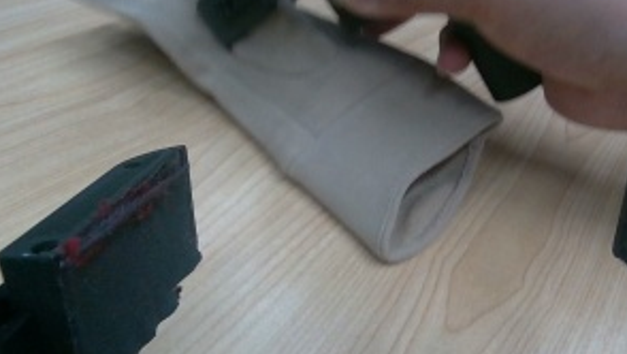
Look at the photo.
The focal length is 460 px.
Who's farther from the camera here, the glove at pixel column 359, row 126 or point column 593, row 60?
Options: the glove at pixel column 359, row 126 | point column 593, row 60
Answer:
the glove at pixel column 359, row 126
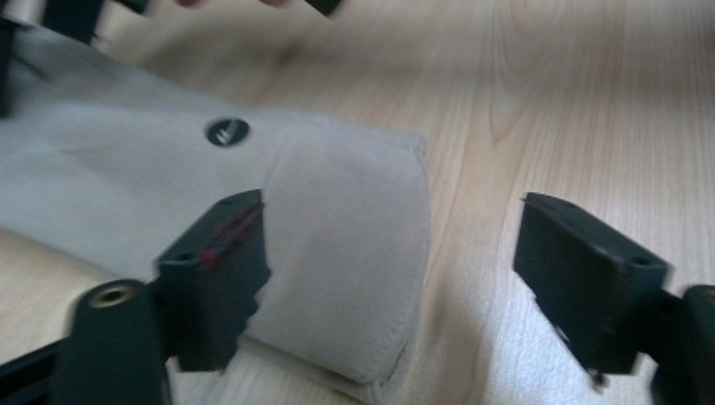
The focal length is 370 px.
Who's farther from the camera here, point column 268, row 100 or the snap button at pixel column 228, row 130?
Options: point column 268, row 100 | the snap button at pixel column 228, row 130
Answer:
point column 268, row 100
